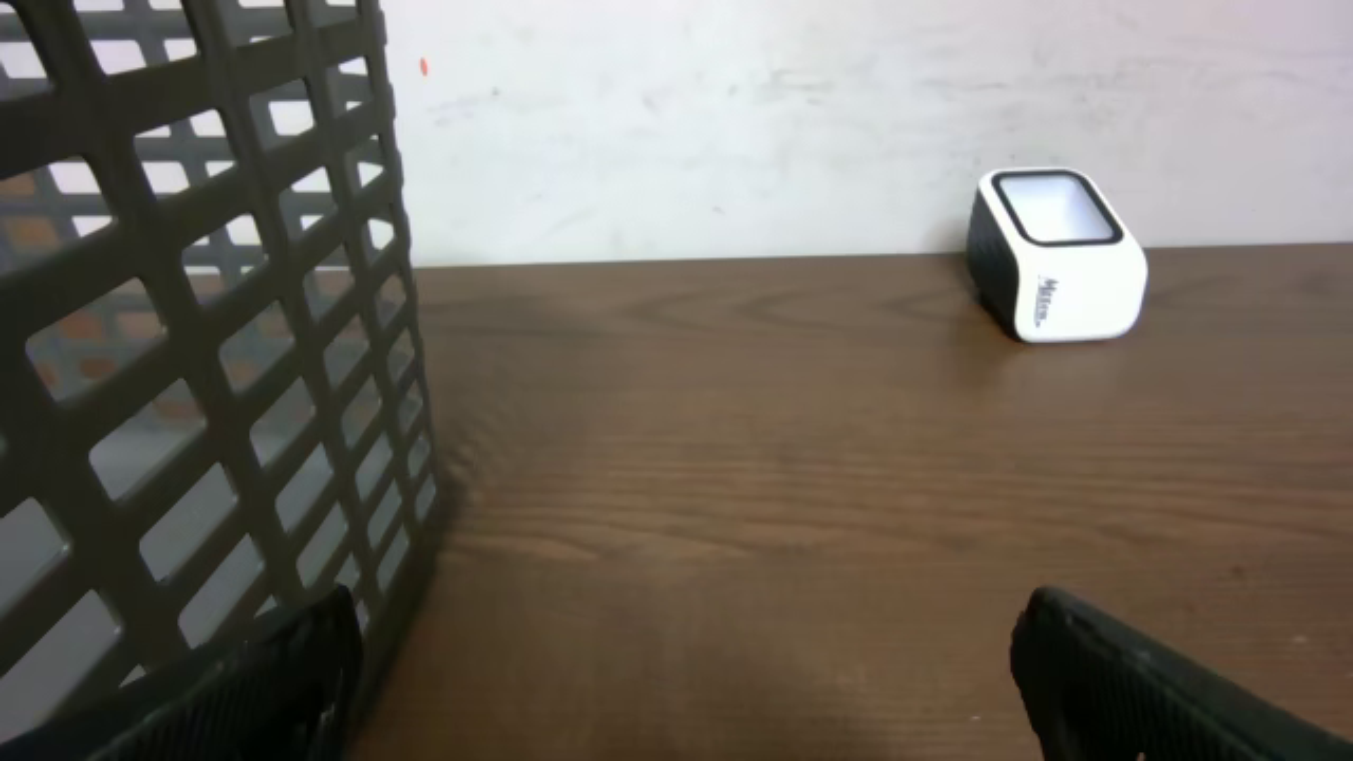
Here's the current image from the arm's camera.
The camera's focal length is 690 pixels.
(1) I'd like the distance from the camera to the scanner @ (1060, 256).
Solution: Roughly 17.3 inches from the viewpoint.
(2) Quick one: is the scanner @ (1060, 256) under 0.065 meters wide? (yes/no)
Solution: no
